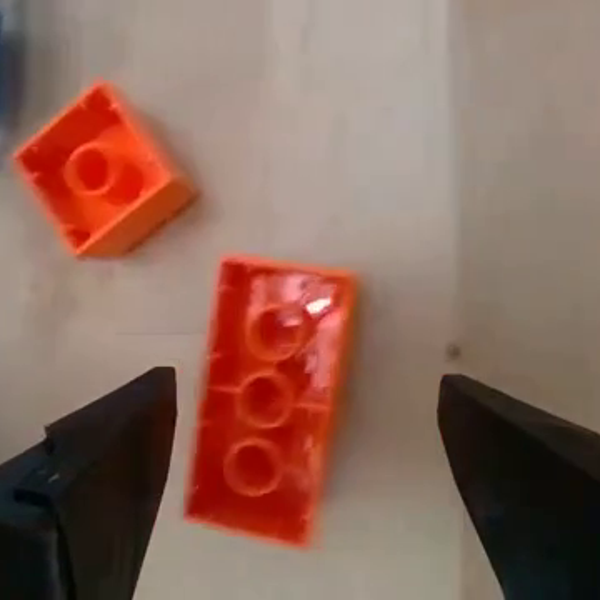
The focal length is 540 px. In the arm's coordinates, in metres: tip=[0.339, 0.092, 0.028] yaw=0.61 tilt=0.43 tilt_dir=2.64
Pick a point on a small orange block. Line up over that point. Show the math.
Small orange block: at (104, 170)
Going straight down, the gripper lands at: (326, 389)
Gap right in the image ~ -0.056 m
Gap up in the image ~ 0.055 m
Image right, in the arm's axes = (cos(yaw), sin(yaw)) = (cos(0.61), sin(0.61)) = (0.820, 0.573)
Image up, in the arm's axes = (-sin(yaw), cos(yaw)) = (-0.573, 0.820)
Move = gap right * image right + gap up * image up = -0.056 * (0.820, 0.573) + 0.055 * (-0.573, 0.820) = (-0.077, 0.013) m
New position = tip + move = (0.339, 0.092) + (-0.077, 0.013) = (0.262, 0.105) m
Distance to move = sqrt((-0.077)**2 + 0.013**2) = 0.078 m
Lined up before moving (within 0.02 m)? 0.078 >= 0.02, so no
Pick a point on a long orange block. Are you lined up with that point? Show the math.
Long orange block: at (267, 397)
Going straight down, the gripper lands at: (326, 389)
Gap right in the image ~ -0.014 m
Gap up in the image ~ -0.002 m
Image right, in the arm's axes = (cos(yaw), sin(yaw)) = (cos(0.61), sin(0.61)) = (0.820, 0.573)
Image up, in the arm's axes = (-sin(yaw), cos(yaw)) = (-0.573, 0.820)
Move = gap right * image right + gap up * image up = -0.014 * (0.820, 0.573) + (-0.002) * (-0.573, 0.820) = (-0.010, -0.010) m
New position = tip + move = (0.339, 0.092) + (-0.010, -0.010) = (0.329, 0.082) m
Distance to move = sqrt((-0.010)**2 + (-0.010)**2) = 0.014 m
Lined up (within 0.02 m)? 0.014 < 0.02, so yes
